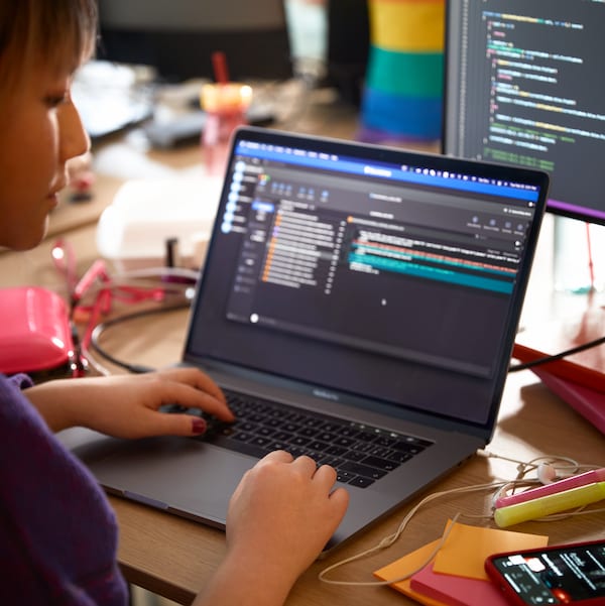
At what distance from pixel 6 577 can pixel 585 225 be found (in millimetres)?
841

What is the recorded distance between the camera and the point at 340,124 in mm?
2197

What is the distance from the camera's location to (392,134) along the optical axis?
6.40ft

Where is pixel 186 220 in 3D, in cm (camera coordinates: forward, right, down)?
(144, -17, -12)

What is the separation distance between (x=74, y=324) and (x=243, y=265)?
10.8 inches

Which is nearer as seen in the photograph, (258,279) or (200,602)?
(200,602)

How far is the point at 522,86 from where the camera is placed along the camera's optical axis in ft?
3.60

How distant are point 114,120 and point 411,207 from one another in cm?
127

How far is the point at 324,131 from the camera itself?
6.98 ft

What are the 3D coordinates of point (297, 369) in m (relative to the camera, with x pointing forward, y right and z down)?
(1.06, -0.01, 0.07)

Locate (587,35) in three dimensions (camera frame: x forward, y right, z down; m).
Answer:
(1.02, 0.30, -0.29)

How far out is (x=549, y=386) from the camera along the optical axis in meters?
1.06

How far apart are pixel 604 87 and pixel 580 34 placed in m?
0.06

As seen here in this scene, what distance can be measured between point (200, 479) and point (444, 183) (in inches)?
15.5

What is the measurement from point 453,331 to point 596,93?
0.31 metres

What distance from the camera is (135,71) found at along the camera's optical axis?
2.54 m

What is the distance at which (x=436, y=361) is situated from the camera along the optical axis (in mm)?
987

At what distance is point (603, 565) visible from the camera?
0.74 m

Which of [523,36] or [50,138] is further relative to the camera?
[523,36]

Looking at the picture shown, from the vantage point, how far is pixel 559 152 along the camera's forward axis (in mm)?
1090

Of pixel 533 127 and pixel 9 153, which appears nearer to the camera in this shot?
pixel 9 153
